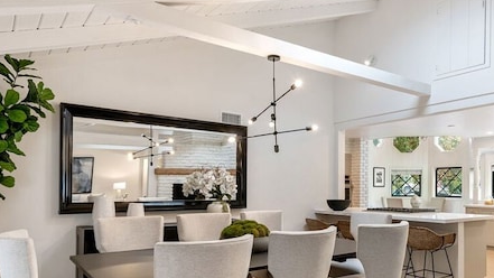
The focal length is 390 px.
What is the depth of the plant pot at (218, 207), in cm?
423.6
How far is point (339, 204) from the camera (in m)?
5.641
